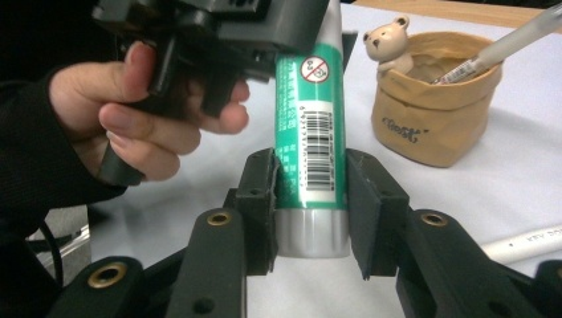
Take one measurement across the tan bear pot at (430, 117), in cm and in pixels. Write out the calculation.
Actual span: about 9.7 cm
Edges: (415, 159), (452, 32)
Span in the image = sqrt((452 - 415)^2 + (159 - 32)^2) = 132 px
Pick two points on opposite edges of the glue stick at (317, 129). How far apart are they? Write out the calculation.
Actual span: about 2.0 cm
Edges: (276, 131), (344, 128)
Span in the image = sqrt((344 - 276)^2 + (131 - 128)^2) = 68 px
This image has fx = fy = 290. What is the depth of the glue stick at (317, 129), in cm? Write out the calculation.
Depth = focal length * actual span / span in the image = 290 * 2.0 / 68 = 8.5 cm
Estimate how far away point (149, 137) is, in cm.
16.0
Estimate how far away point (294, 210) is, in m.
0.079
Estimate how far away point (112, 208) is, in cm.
29.3
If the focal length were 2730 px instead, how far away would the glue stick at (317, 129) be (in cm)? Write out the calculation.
Depth = focal length * actual span / span in the image = 2730 * 2.0 / 68 = 80.3 cm
